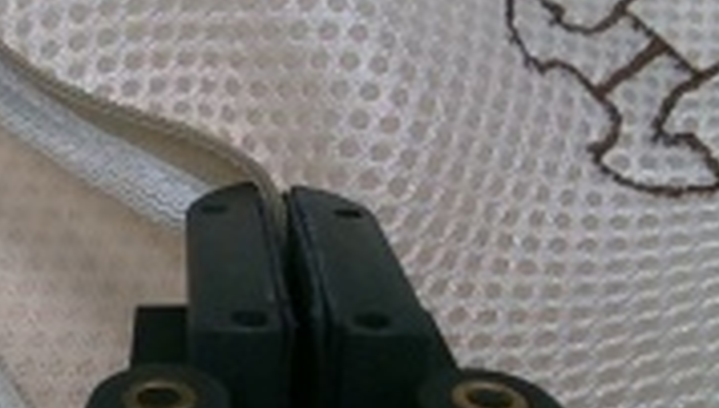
<question>Tell me the distance from the camera to the point at x=276, y=66. Tell me briefly.</question>
<answer>Roughly 0.135 meters.</answer>
<question>Tell me the distance from the camera to the point at x=579, y=86. Tell me briefly.</question>
<answer>Roughly 0.149 meters.</answer>
<question>Tell me the distance from the camera to the point at x=98, y=14. Tell me briefly.</question>
<answer>Roughly 0.117 meters.</answer>
<question>Tell me the distance from the camera to the point at x=115, y=349. Tell me briefly.</question>
<answer>Roughly 0.097 meters.</answer>
<question>Tell me the distance from the camera to the point at x=183, y=321. Tell me briefly.</question>
<answer>Roughly 0.088 meters.</answer>
<question>Tell me the distance from the camera to the point at x=18, y=304. Tell me briefly.</question>
<answer>Roughly 0.097 meters.</answer>
